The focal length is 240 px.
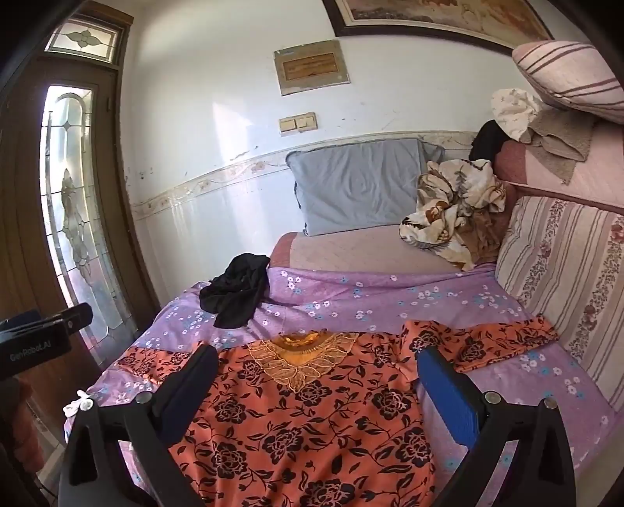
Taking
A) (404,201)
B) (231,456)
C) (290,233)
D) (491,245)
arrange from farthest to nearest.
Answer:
(290,233) → (404,201) → (491,245) → (231,456)

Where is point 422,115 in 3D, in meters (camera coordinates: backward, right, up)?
(-0.849, 0.491, 0.736)

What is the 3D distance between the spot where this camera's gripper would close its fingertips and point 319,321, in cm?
59.1

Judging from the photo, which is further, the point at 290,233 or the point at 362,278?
the point at 290,233

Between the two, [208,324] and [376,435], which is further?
[208,324]

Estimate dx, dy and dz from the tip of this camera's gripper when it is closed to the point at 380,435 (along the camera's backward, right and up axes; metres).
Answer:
(-0.178, 0.100, -0.218)

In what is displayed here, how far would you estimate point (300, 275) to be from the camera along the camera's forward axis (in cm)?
84.1

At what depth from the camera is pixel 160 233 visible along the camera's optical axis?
1.179m

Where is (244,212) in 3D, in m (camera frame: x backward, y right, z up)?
(-1.093, -0.344, 0.300)

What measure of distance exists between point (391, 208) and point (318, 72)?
2.425ft

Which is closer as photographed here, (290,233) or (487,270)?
(487,270)

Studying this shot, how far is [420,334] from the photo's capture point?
1.564 feet

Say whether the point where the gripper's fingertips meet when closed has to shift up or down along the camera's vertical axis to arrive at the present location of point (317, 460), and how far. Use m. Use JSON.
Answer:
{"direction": "down", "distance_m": 0.241}

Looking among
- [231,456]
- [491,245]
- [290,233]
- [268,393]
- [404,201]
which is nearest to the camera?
[231,456]

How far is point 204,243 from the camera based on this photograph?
1.176 meters

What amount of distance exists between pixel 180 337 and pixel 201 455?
51.1 centimetres

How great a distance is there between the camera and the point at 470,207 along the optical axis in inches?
27.89

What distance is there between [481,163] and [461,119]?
393 mm

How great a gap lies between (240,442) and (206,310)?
0.600 metres

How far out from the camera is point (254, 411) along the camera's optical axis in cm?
40.2

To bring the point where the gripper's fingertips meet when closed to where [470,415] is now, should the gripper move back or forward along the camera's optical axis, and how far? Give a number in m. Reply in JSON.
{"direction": "back", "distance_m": 0.070}

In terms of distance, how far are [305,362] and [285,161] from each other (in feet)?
2.712

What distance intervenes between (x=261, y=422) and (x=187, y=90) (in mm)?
1475

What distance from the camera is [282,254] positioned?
2.978ft

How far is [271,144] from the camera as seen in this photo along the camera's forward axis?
3.183ft

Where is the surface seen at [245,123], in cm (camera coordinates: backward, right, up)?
(-93.9, -33.6, 71.7)

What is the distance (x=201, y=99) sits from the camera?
2.917 feet
